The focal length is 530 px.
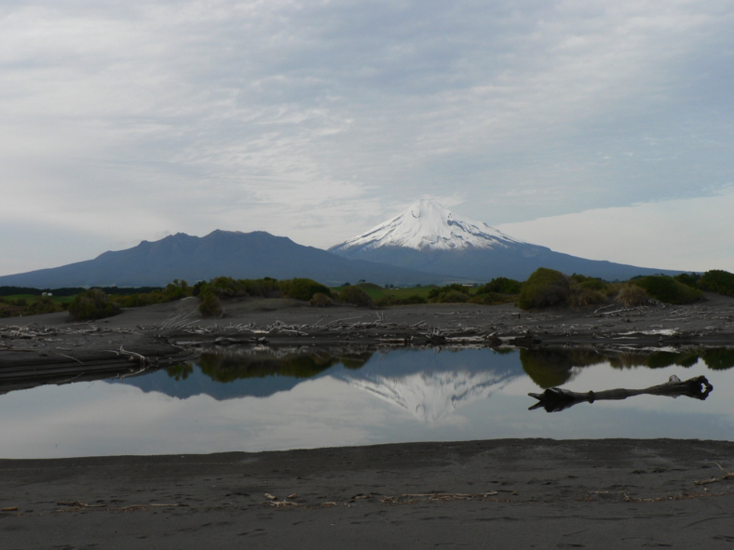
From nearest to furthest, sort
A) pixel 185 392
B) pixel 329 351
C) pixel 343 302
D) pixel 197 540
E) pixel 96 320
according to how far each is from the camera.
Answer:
pixel 197 540
pixel 185 392
pixel 329 351
pixel 96 320
pixel 343 302

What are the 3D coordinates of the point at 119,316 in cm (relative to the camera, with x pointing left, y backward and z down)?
(1474, -3151, 251)

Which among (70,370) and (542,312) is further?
(542,312)

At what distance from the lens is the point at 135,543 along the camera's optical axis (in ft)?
13.9

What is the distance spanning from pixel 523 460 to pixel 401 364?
10908 mm

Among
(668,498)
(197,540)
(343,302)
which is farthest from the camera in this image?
(343,302)

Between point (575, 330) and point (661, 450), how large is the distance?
56.1 feet

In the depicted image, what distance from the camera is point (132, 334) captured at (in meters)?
21.6

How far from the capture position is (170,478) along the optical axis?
6.84m

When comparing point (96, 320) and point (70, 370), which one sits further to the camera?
point (96, 320)

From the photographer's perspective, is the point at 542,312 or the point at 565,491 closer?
the point at 565,491

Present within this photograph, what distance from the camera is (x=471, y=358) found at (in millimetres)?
19333

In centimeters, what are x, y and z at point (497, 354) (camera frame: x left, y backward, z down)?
(-505, -2036, 307)

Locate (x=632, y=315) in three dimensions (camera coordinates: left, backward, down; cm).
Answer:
(-1434, -2844, 222)

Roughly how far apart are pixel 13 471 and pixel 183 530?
3857 millimetres

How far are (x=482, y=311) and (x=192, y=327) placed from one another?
57.5 ft

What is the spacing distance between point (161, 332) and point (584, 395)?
20.5 meters

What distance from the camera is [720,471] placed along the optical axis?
6.64 metres

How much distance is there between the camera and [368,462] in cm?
763

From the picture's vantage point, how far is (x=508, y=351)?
21.1 m

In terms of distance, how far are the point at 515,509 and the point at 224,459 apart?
4.53 meters

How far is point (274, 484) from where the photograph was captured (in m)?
6.52

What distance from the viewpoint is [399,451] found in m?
8.25
